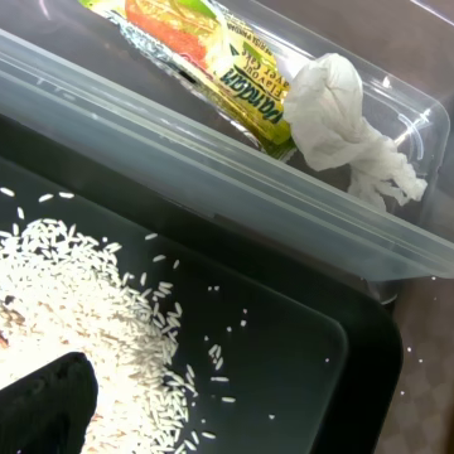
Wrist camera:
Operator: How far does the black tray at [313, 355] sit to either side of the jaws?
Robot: 1.7 cm to the right
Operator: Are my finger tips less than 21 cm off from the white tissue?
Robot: yes
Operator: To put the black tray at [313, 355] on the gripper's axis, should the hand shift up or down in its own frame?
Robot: down
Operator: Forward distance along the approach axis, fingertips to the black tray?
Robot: 9.3 cm
